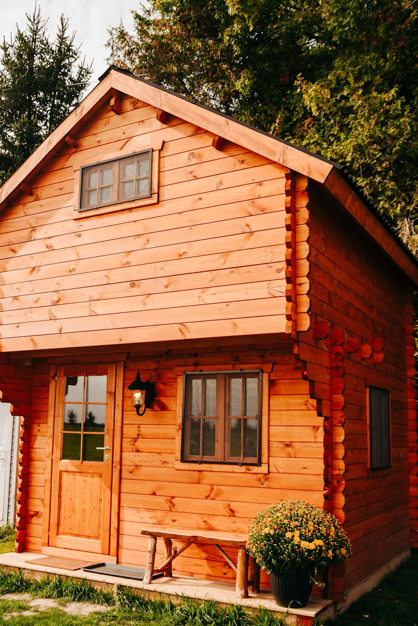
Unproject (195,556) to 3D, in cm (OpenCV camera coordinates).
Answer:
(-15, 276, 633)

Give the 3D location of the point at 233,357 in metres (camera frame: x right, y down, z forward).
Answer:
(0.28, 0.51, 6.45)

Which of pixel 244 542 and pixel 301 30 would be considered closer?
pixel 244 542

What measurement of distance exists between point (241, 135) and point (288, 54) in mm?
10950

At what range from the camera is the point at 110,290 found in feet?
21.4

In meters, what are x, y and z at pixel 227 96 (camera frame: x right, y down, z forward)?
(0.51, -6.13, 16.29)

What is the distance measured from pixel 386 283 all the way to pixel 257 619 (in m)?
5.33

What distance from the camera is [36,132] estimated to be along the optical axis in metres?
22.1

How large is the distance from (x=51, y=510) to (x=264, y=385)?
366 cm

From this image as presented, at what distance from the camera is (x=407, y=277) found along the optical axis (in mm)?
8933

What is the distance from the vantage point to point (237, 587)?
18.0 feet

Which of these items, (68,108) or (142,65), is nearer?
(142,65)

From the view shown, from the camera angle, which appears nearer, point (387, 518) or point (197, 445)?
point (197, 445)

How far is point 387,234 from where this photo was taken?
730 cm

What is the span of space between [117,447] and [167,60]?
13017mm

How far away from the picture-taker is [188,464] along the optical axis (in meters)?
6.52

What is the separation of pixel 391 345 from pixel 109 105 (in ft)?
17.6

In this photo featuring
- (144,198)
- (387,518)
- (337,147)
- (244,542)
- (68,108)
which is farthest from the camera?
(68,108)

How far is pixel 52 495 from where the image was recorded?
302 inches

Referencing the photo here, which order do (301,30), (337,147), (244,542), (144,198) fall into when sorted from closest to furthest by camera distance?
1. (244,542)
2. (144,198)
3. (337,147)
4. (301,30)

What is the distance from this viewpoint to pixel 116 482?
7055 millimetres

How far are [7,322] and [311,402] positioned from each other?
401 cm

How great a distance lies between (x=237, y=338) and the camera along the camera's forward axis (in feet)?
18.8
